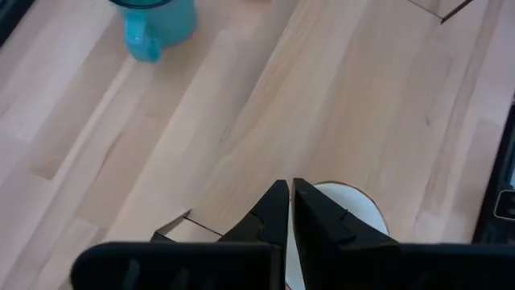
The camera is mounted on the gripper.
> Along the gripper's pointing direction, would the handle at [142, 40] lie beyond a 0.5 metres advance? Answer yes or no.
No.
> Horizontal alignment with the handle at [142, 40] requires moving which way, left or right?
Left.
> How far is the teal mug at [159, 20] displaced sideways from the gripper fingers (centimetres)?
12.7 centimetres left.
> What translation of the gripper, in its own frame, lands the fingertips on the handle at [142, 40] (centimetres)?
14.6 centimetres left, then 7.0 centimetres up, then 22.4 centimetres forward.
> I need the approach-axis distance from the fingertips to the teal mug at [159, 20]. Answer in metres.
Approx. 0.235 metres.
